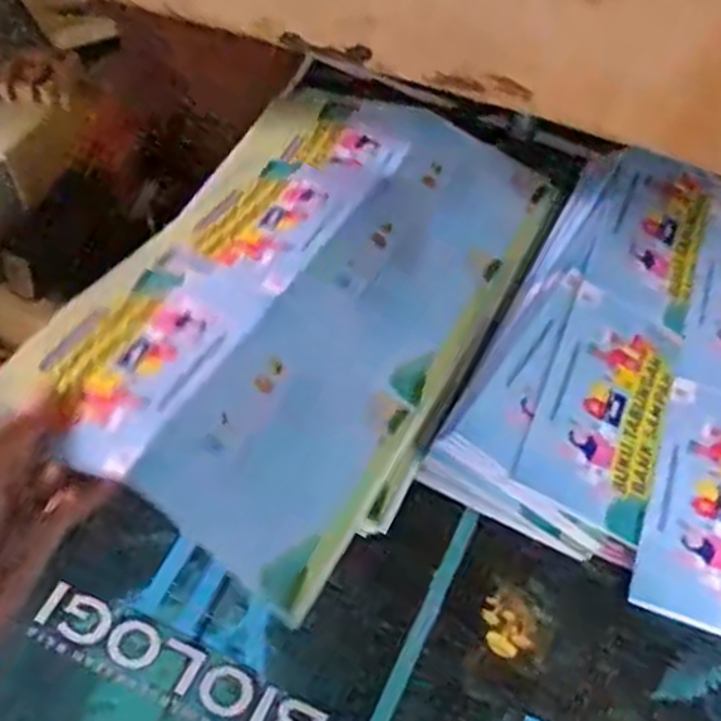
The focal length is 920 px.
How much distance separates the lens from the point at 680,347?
1.959ft

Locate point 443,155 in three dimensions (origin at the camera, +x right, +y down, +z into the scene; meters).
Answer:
(0.061, -0.151, 0.679)

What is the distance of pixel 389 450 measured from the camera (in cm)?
51.5

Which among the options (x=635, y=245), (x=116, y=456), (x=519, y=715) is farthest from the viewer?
(x=635, y=245)

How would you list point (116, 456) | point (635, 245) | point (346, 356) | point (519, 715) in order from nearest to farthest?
point (116, 456) → point (519, 715) → point (346, 356) → point (635, 245)

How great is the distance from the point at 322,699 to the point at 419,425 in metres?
0.159

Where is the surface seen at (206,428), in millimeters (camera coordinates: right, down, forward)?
(-75, 33, 453)

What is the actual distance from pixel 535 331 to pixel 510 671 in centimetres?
20.3

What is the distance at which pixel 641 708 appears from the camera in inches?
19.12

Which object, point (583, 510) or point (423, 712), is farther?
point (583, 510)

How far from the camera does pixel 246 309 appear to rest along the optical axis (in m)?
0.518

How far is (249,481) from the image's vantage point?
17.88 inches

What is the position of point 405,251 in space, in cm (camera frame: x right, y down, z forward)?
(3.0, -7.1, 60.2)

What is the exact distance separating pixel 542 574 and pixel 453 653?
0.069m

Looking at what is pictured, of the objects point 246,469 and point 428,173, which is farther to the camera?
point 428,173

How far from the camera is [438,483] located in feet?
1.749

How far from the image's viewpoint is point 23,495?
1.446 ft

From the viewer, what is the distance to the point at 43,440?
17.67 inches

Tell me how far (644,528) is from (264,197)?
31.9 centimetres

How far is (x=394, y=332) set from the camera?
0.558 m

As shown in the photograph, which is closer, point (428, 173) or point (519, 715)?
point (519, 715)

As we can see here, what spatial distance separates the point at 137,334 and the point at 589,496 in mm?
273

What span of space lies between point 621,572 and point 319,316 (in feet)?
0.745
